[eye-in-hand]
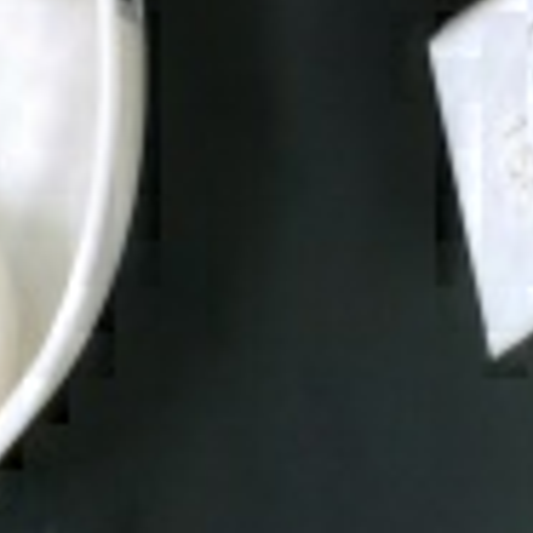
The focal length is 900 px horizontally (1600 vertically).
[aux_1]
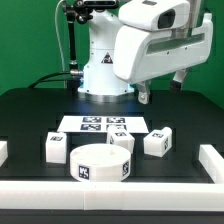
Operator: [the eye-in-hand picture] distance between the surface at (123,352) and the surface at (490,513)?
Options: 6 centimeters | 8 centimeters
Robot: 8 centimeters
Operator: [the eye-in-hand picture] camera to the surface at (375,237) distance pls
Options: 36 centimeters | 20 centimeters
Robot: 20 centimeters
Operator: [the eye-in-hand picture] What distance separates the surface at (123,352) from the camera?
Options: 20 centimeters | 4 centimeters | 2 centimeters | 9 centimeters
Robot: 20 centimeters
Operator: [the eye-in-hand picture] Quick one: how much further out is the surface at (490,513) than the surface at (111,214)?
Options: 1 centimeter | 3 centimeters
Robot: 3 centimeters
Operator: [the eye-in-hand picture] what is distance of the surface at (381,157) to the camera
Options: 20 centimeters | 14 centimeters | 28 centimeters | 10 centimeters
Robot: 20 centimeters
